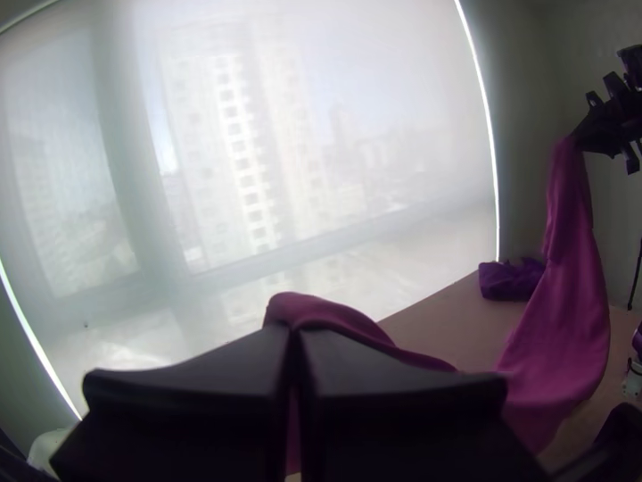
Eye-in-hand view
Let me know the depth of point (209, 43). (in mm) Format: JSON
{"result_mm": 694}

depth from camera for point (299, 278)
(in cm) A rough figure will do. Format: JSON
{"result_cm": 94}

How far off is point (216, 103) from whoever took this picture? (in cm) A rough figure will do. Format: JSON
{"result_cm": 74}

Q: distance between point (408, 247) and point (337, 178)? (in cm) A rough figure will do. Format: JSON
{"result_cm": 37}

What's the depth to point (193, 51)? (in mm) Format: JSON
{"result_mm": 683}

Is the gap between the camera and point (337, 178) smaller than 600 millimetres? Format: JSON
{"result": false}

